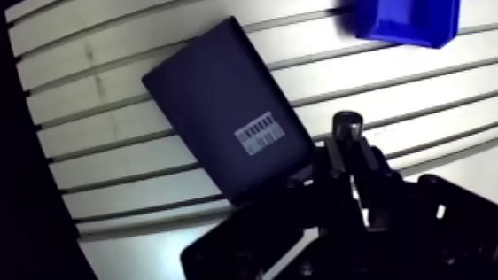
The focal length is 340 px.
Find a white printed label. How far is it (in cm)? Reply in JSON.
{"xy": [261, 132], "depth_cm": 40.9}
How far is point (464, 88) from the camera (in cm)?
43.2
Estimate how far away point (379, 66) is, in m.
0.41
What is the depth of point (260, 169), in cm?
42.1
